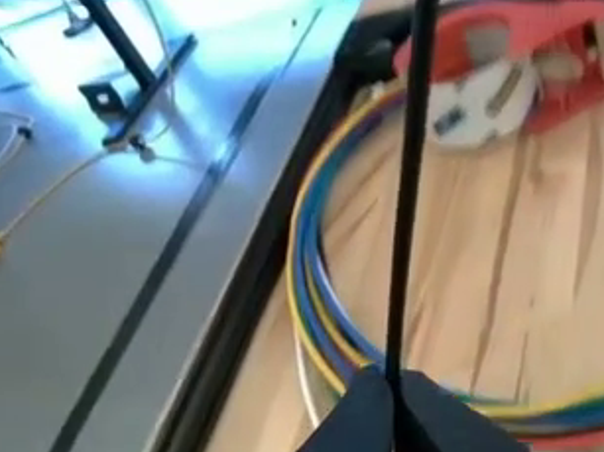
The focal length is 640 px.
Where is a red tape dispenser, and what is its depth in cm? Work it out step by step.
Location: (524, 67)
Endpoints: (516, 0), (526, 130)
Size in the image = √((526 − 516)² + (130 − 0)²) = 130 px
Actual size ≈ 8.2 cm
Distance from the camera = focal length × actual size ÷ size in the image = 640 × 8.2 ÷ 130 = 40.4 cm
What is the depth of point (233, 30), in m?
2.92
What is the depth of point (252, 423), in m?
0.36
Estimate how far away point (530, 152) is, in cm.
40.5
